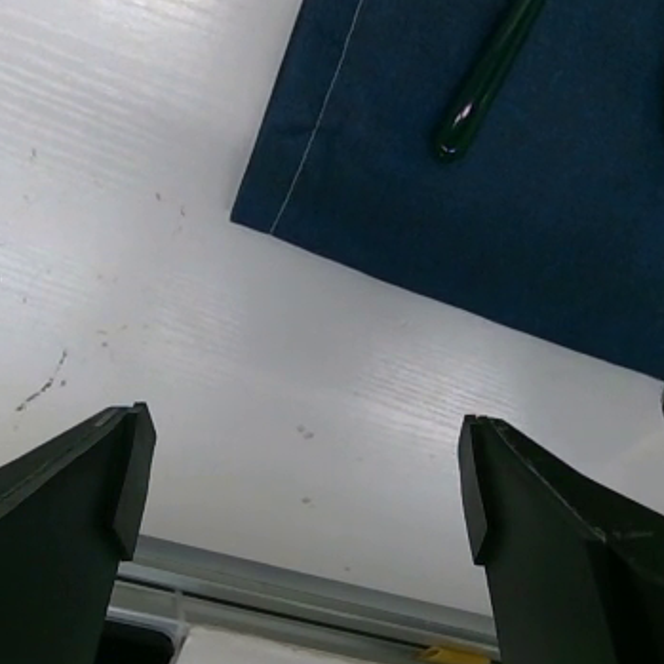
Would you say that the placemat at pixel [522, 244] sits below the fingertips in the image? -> No.
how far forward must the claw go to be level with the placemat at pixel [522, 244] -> Approximately 16.4 centimeters.
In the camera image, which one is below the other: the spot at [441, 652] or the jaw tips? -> The spot at [441, 652] appears below the jaw tips in the camera image.
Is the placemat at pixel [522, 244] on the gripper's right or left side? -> Pretty sure it's right.
